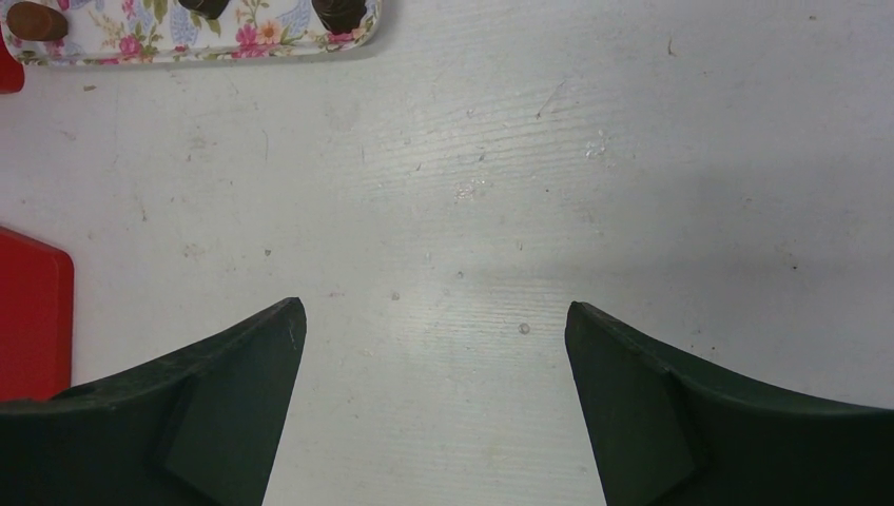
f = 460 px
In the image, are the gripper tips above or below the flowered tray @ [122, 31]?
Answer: Below
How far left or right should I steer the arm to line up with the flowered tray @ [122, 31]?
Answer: 0.212 m to the left
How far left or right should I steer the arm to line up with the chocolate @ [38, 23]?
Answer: 0.270 m to the left
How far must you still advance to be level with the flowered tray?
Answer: About 0.228 m
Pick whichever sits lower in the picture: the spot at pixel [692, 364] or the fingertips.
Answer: The spot at pixel [692, 364]
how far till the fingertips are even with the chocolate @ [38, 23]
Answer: About 0.233 m
